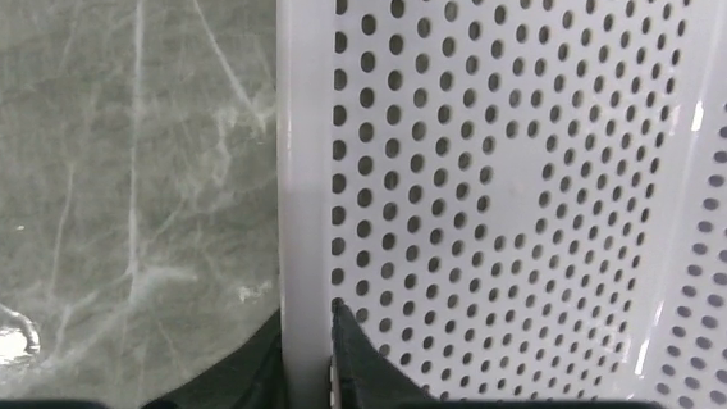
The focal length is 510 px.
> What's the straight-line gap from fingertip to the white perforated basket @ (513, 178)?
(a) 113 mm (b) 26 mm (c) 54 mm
a
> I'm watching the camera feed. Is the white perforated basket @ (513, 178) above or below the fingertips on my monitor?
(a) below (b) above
b
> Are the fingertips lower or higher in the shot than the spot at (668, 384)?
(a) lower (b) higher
b
